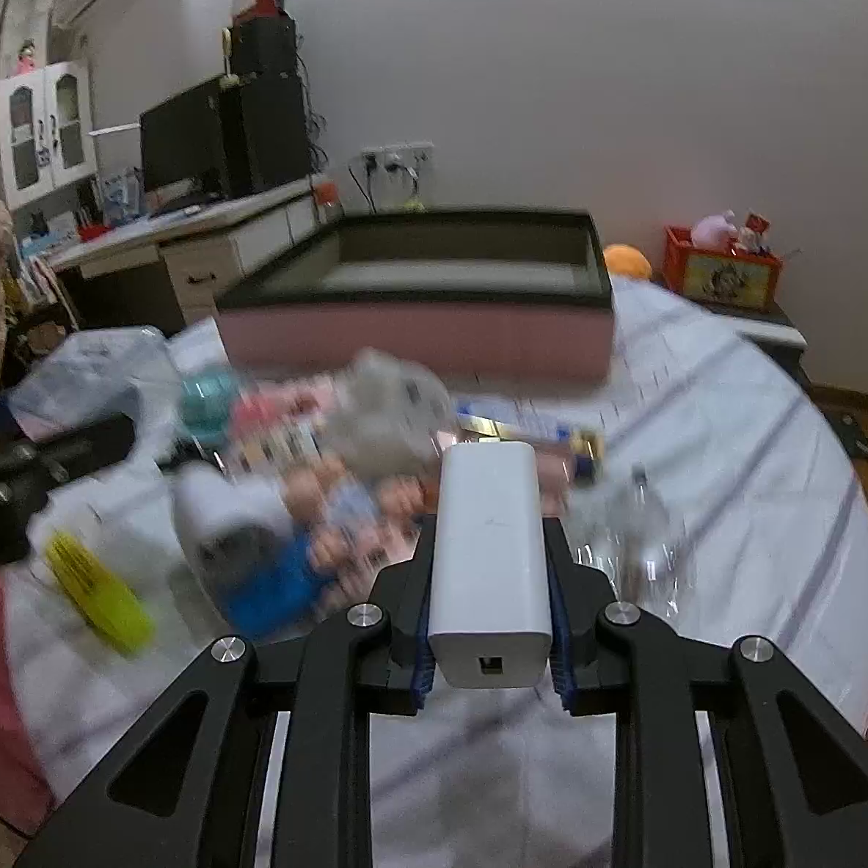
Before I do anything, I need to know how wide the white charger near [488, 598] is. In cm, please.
2.2cm

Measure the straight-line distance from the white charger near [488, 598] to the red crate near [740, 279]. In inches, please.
50.6in

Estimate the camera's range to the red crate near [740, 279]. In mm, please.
1073mm

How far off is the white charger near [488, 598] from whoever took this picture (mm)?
78mm

